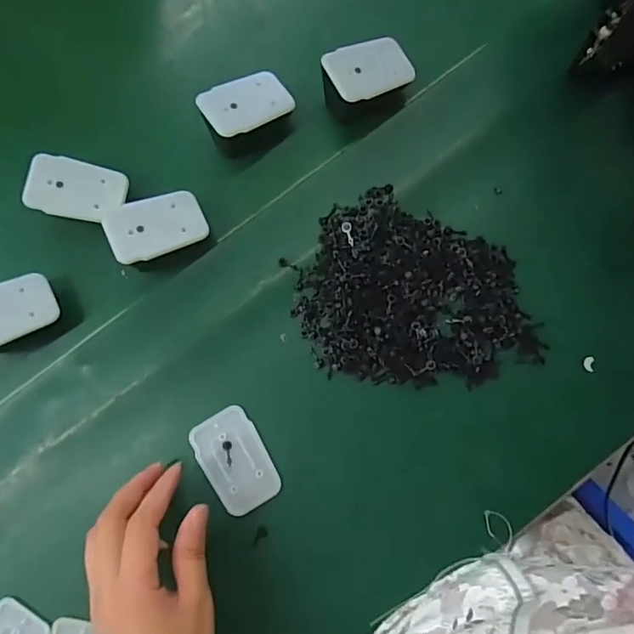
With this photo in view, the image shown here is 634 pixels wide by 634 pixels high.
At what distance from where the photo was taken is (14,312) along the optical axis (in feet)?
1.204

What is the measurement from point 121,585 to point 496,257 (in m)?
0.326

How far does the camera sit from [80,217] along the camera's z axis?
0.379 meters

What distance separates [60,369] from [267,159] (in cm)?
22.6

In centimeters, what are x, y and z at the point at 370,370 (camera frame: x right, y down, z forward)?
(3.9, 3.9, 37.0)

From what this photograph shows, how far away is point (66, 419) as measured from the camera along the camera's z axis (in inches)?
14.88

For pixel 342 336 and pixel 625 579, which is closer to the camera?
pixel 625 579

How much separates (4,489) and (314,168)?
1.097 feet

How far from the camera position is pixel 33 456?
0.374 meters

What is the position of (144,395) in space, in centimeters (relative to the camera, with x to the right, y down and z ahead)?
(-12.9, 5.9, 37.9)

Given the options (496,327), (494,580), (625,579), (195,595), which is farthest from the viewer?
(496,327)

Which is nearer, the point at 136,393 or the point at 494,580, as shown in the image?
the point at 494,580

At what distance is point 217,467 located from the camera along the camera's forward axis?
36.1 centimetres

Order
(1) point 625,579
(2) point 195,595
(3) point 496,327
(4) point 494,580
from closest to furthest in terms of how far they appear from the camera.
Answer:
1. (1) point 625,579
2. (4) point 494,580
3. (2) point 195,595
4. (3) point 496,327

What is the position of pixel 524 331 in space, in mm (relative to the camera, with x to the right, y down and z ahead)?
(152, 11, 370)

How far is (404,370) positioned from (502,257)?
4.45 inches

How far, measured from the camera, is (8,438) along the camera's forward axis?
14.82 inches

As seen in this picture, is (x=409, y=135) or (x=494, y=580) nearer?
(x=494, y=580)

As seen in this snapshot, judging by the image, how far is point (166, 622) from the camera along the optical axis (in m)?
0.278

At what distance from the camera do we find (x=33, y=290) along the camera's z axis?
0.373 metres

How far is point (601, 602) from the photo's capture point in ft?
0.636

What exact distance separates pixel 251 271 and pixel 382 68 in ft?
0.599

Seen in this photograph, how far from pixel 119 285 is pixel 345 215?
184 mm
